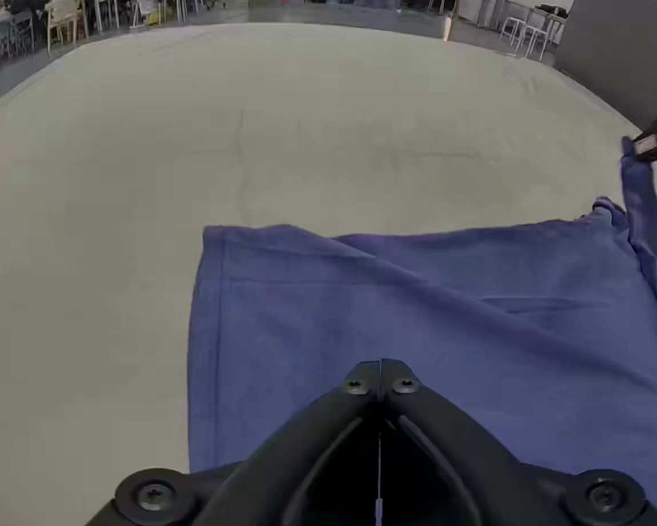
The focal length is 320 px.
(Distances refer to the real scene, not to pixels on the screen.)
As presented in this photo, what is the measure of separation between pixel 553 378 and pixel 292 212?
27.4cm

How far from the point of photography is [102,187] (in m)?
0.326

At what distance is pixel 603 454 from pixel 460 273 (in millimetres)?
198

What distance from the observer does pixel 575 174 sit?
403 mm

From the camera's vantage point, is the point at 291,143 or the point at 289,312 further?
the point at 291,143

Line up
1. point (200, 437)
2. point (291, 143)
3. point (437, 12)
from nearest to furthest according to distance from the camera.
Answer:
point (200, 437) → point (291, 143) → point (437, 12)

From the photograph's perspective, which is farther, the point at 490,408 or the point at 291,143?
the point at 291,143

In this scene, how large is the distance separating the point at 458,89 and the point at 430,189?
1.302 ft

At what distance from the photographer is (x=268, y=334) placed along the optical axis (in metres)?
0.229

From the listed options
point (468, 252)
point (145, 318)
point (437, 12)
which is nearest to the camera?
point (145, 318)

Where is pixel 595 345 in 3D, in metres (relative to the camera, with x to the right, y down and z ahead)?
(0.228, 0.082, 0.214)

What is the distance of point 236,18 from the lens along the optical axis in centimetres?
332.4

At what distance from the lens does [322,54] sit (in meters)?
0.653

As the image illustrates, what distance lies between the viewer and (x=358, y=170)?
0.362 metres

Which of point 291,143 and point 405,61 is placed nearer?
point 291,143

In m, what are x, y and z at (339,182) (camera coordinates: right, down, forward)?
(0.011, -0.088, 0.348)

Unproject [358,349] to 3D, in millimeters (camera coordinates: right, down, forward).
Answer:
(20, 61, 223)

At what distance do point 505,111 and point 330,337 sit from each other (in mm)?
573

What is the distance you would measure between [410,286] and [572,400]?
0.163 m

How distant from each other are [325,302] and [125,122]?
0.438 meters

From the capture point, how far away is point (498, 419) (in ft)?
0.618

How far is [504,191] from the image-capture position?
0.357 meters

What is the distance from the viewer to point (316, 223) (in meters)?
0.306
